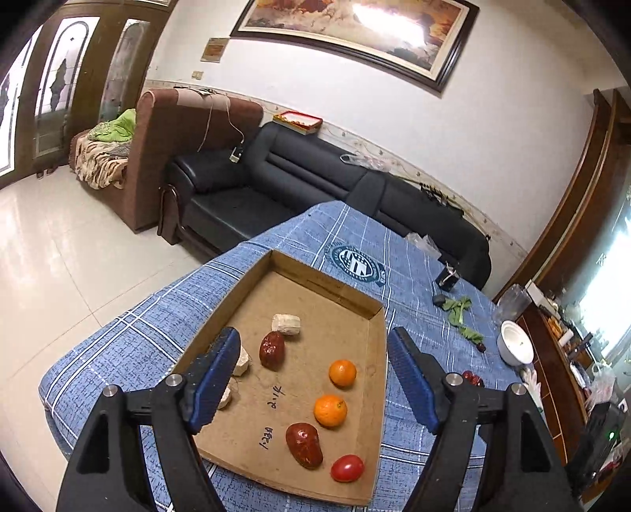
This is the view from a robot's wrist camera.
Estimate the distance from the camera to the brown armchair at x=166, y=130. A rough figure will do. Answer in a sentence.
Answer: From where the picture was taken, the brown armchair at x=166, y=130 is about 1.0 m away.
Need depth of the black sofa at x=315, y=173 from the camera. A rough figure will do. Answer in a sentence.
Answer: The camera is separated from the black sofa at x=315, y=173 by 1.4 m.
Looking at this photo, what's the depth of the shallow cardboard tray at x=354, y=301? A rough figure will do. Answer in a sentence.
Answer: The camera is separated from the shallow cardboard tray at x=354, y=301 by 0.4 m.
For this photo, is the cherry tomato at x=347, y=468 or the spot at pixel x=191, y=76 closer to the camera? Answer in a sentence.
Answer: Comparing the cherry tomato at x=347, y=468 with the spot at pixel x=191, y=76, the nearer to the camera is the cherry tomato at x=347, y=468.
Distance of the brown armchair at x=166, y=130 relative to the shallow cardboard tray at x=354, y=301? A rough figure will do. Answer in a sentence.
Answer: A string stretched from the shallow cardboard tray at x=354, y=301 to the brown armchair at x=166, y=130 would measure 1.3 m.
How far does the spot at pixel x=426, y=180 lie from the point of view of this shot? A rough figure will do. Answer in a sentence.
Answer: Measured from the camera, the spot at pixel x=426, y=180 is 1.5 m away.
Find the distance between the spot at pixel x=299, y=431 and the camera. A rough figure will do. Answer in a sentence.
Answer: The spot at pixel x=299, y=431 sits 0.2 m from the camera.
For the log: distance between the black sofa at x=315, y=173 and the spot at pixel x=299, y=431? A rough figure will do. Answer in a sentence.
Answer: Measured point to point, the black sofa at x=315, y=173 and the spot at pixel x=299, y=431 are 1.5 m apart.
